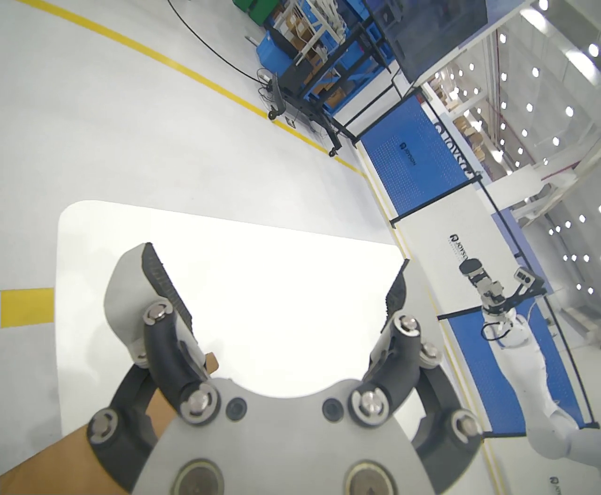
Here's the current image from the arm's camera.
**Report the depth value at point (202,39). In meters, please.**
About 1.775 m

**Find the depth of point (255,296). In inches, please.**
About 12.5 in

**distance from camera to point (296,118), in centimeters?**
About 242.5 cm

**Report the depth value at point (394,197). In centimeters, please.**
About 333.6 cm

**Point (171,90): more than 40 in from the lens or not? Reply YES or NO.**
YES

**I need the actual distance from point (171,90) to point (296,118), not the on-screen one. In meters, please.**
About 1.488 m

